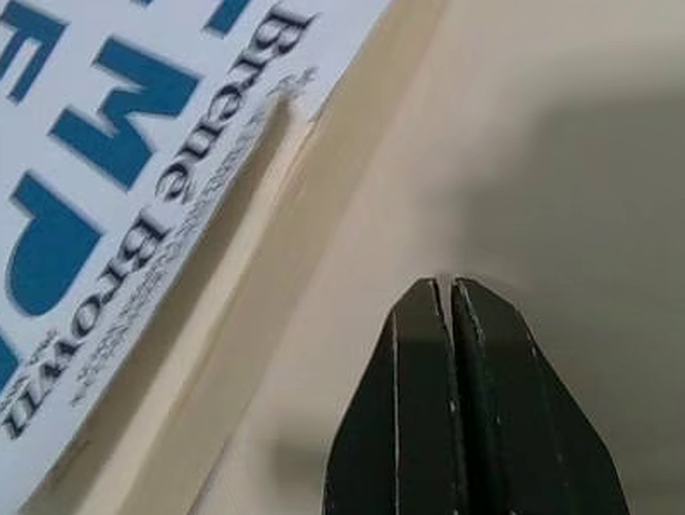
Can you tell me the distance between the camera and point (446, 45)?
4.90 inches

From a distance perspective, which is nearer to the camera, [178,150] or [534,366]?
[534,366]

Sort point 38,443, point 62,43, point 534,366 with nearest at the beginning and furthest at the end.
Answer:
point 534,366, point 38,443, point 62,43

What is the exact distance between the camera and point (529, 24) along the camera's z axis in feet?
0.39

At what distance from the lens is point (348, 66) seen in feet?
0.37

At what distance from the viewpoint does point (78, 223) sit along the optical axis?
0.12 metres

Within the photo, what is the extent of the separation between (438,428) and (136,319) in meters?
0.06

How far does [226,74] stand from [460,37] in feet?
0.14

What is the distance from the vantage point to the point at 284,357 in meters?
0.12

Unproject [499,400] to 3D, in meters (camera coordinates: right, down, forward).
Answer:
(0.017, 0.015, 0.074)

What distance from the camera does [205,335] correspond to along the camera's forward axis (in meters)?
0.11

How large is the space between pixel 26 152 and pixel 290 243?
0.06 m

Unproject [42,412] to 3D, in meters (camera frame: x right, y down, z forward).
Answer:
(-0.046, 0.024, 0.111)

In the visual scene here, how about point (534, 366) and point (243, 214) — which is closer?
point (534, 366)

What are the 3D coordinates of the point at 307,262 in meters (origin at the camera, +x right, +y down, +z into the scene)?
(-0.006, 0.001, 0.122)

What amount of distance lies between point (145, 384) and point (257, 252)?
2.8 centimetres

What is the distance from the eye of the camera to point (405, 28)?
12.0 cm

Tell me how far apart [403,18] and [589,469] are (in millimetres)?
82

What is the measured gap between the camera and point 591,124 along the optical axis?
10.8 centimetres

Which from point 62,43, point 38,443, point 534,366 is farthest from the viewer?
point 62,43

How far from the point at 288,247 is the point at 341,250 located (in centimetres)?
1.1

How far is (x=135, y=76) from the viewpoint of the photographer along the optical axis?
13.4 centimetres

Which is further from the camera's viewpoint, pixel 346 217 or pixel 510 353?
pixel 346 217
